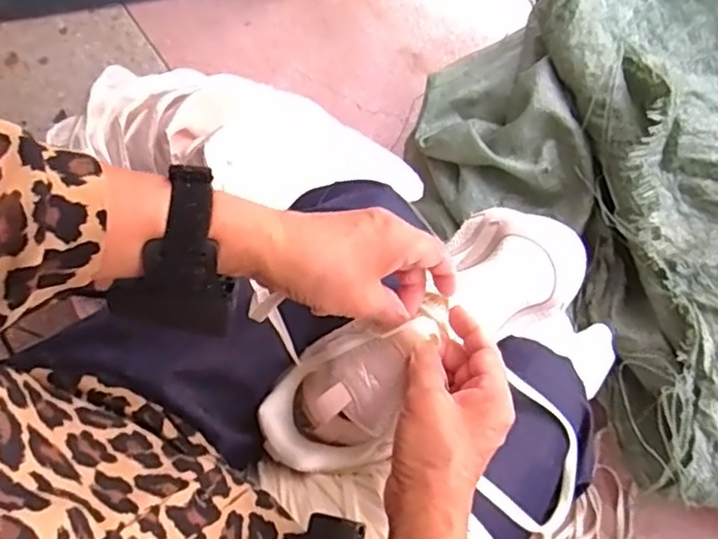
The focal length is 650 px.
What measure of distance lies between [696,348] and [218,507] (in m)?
0.502

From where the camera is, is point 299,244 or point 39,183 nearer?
point 39,183

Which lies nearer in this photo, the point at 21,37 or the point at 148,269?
the point at 148,269

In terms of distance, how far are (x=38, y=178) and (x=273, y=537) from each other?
0.231m

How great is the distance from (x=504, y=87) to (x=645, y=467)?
479mm

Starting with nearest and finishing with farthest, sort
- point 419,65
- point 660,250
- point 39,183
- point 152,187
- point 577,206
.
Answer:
point 39,183
point 152,187
point 660,250
point 577,206
point 419,65

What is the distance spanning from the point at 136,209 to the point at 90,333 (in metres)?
0.160

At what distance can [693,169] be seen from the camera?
0.687 meters

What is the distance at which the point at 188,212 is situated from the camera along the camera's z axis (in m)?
0.318

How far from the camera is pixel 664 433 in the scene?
65.2 centimetres

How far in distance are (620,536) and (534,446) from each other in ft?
1.571

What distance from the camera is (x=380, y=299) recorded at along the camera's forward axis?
0.381 meters

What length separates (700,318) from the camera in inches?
25.32

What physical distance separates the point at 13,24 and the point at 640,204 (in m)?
0.993

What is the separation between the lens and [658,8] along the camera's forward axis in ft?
2.690

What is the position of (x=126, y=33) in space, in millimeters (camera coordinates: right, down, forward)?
(-378, -383, 1052)

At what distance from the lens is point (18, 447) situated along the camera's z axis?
27.5cm

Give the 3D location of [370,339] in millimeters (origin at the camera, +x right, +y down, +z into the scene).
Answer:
(8, 46, 429)

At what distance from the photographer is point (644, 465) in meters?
0.722

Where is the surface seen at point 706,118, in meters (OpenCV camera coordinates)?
(0.365, -0.158, 0.680)

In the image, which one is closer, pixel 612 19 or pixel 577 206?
pixel 577 206

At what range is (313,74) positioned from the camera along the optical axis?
1.025 meters

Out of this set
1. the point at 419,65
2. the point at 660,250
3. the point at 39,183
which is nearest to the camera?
the point at 39,183
